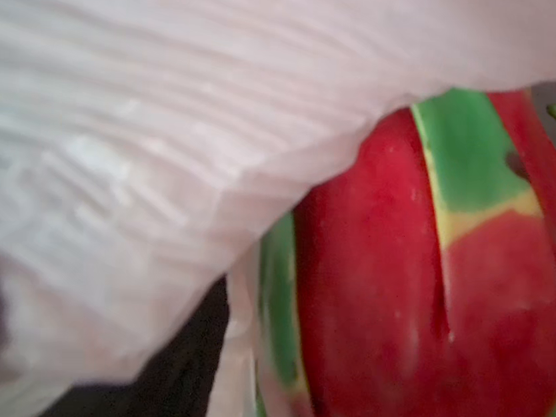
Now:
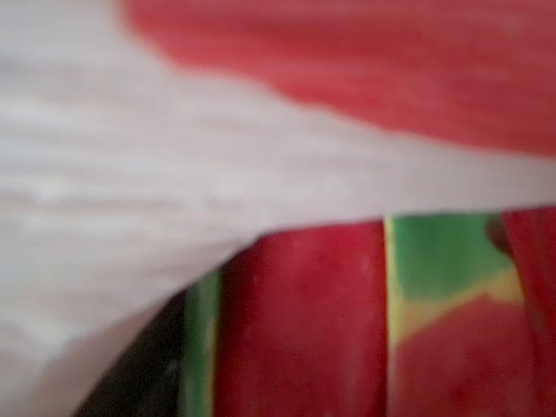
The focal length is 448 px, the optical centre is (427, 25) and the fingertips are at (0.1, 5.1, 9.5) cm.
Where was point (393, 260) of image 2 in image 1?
[436, 184]
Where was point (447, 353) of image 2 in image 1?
[487, 255]
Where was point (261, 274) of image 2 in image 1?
[327, 217]
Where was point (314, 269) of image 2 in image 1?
[371, 204]
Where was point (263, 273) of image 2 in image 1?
[329, 216]
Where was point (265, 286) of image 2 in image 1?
[332, 225]
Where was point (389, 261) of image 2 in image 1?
[433, 186]
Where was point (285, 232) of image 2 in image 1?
[342, 181]
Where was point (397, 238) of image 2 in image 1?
[437, 167]
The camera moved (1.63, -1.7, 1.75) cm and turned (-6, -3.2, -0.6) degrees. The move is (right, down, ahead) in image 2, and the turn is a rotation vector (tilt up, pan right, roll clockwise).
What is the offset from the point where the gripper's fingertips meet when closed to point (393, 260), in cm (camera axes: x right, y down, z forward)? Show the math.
In image 1: (436, 184)
Lens distortion: small
With the camera's turn undone = (436, 184) rotated by (6, 3.2, 0.6) degrees = (459, 133)
Disparity in y = 133 - 260 = -127 px
Pixels from centre = 133 - 25 = 108 px
Depth = (focal length * move down - pixels from centre * move ahead) / disparity = (448 * (-1.7) - 108 * 1.75) / (-127) = (-761.6 - 189) / (-127) = -950.6 / (-127) = 7.5 cm
Right of the camera ≈ -0.6 cm
Down from the camera ≈ 3.7 cm
Offset = (right, down, depth) - fingertips = (-0.6, 3.7, 7.5) - (0.1, 5.1, 9.5) = (-0.7, -1.4, -2.0) cm
Would closing now pinch that exact spot? no
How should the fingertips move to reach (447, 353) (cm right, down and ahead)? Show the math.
In image 1: (487, 255)
Lens distortion: small
With the camera's turn undone = (487, 255) rotated by (6, 3.2, 0.6) degrees = (507, 201)
Disparity in y = 201 - 353 = -152 px
Pixels from centre = 201 - 25 = 176 px
Depth = (focal length * move down - pixels from centre * move ahead) / disparity = (448 * (-1.7) - 176 * 1.75) / (-152) = (-761.6 - 308) / (-152) = -1069.6 / (-152) = 7.0 cm
Right of the camera ≈ 0.3 cm
Down from the camera ≈ 4.8 cm
Offset = (right, down, depth) - fingertips = (0.3, 4.8, 7.0) - (0.1, 5.1, 9.5) = (0.2, -0.3, -2.5) cm
Would closing now pinch that exact spot? maybe
